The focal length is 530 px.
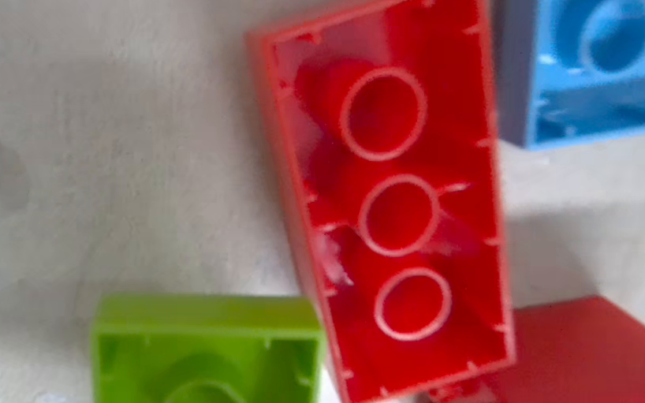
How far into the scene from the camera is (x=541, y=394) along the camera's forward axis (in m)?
0.11

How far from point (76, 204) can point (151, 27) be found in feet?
0.11

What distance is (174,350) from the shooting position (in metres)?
0.07

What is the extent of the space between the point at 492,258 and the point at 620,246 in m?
0.05

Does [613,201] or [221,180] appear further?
[613,201]

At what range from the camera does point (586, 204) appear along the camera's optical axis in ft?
0.42

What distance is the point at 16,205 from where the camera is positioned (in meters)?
0.09

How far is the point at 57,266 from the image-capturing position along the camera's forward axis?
9.8 cm

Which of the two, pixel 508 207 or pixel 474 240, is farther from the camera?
pixel 508 207

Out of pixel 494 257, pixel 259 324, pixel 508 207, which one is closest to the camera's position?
pixel 259 324

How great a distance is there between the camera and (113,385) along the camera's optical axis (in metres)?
0.07

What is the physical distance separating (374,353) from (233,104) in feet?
0.17

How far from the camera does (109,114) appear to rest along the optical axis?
3.64 inches

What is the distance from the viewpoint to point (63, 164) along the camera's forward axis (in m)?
0.09

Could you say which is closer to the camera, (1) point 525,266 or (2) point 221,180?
(2) point 221,180

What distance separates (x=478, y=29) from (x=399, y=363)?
5.5 cm

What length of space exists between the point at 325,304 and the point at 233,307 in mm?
21

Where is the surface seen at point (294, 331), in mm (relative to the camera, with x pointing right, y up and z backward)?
(-5, -16, -72)

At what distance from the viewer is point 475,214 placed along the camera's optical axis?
0.10 metres

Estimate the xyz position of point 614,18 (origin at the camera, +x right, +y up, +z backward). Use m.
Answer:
(0.048, 0.029, -0.106)

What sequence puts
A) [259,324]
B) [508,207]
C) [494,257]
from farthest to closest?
1. [508,207]
2. [494,257]
3. [259,324]

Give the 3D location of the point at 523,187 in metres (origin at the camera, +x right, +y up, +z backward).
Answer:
(0.039, 0.003, -0.122)

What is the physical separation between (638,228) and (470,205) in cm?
5.6
